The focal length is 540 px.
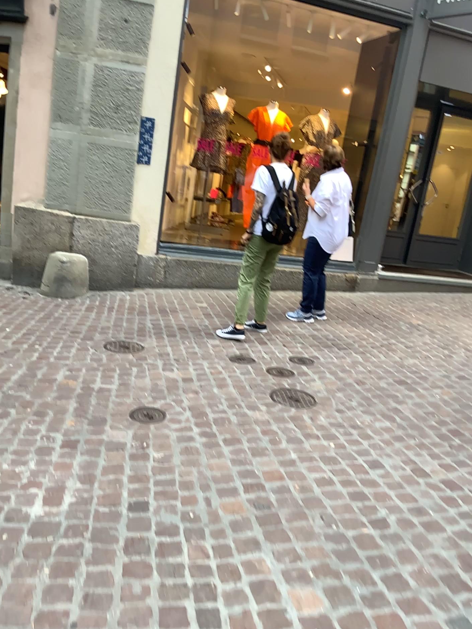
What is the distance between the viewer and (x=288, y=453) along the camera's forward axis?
2669 millimetres

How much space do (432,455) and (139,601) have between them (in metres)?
1.73

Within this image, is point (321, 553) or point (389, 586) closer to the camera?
point (389, 586)

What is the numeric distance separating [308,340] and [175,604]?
3118mm

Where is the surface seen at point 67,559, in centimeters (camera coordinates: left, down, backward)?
(57, 82, -180)

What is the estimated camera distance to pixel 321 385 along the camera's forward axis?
3.64 meters

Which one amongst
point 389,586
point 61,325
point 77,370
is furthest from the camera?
point 61,325

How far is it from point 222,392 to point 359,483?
3.73 feet

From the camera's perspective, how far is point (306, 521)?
2.15 meters

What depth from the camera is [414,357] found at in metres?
4.37

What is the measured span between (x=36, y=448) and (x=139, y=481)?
56 centimetres

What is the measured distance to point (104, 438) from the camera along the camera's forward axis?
2649 mm

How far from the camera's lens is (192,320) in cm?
482

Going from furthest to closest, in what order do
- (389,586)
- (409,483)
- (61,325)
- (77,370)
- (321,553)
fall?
(61,325) > (77,370) > (409,483) > (321,553) > (389,586)

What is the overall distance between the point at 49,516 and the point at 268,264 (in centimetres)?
288

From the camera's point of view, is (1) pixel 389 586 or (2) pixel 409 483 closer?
(1) pixel 389 586

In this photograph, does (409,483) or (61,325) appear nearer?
(409,483)

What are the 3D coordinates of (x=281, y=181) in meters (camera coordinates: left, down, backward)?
(-0.35, -1.03, -4.16)

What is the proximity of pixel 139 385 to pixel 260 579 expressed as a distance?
1.74m

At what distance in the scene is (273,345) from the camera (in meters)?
4.38

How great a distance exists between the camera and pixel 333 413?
10.5ft

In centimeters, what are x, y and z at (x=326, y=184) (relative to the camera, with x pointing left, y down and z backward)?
(-80, -116, -476)

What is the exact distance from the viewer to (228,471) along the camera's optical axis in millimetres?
2456
